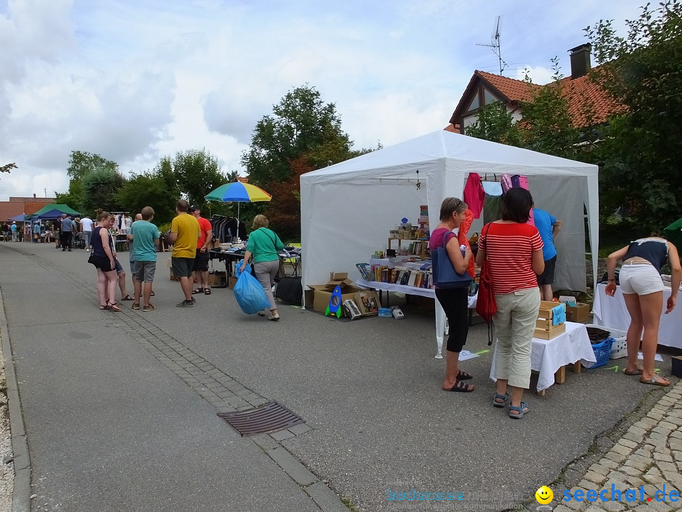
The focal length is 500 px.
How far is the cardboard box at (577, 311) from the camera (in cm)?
739.8
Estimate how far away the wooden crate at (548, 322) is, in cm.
450.0
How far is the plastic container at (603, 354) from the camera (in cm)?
527.3
